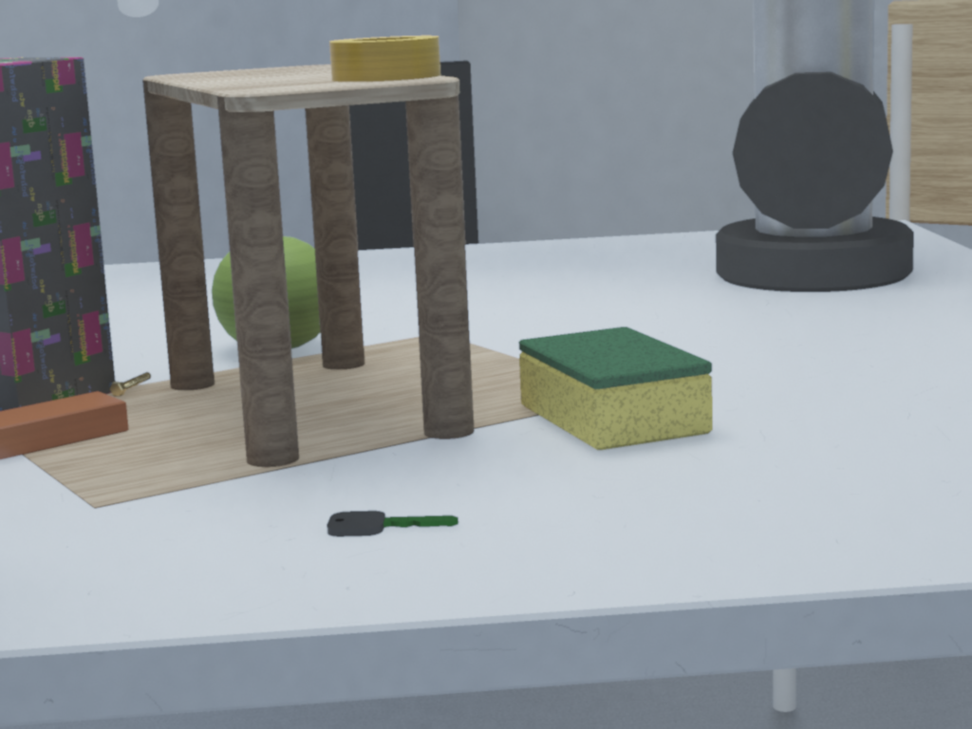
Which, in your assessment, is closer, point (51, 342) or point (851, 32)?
point (51, 342)

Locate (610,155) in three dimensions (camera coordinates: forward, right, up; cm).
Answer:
(476.6, 35.9, 60.2)

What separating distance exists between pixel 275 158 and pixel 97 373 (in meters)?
0.235

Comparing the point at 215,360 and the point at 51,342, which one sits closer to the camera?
the point at 51,342

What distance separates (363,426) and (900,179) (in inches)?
60.00

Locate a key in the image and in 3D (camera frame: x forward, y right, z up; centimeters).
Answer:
(379, 522), at (70.0, -4.5, -6.7)

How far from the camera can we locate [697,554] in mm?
656

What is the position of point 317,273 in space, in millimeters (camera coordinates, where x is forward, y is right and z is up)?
(981, -100, 54)

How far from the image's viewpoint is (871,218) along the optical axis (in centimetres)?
120.0

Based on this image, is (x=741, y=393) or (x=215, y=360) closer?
(x=741, y=393)

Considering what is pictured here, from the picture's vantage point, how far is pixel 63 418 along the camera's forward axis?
847mm

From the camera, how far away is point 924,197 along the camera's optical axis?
2224mm

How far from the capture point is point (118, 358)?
1.049 m

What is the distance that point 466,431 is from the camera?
2.734 ft

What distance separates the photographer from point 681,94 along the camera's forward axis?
4598 millimetres

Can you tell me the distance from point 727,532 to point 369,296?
0.578m

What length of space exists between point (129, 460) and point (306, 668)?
0.829 ft

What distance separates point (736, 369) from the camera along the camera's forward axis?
37.33 inches
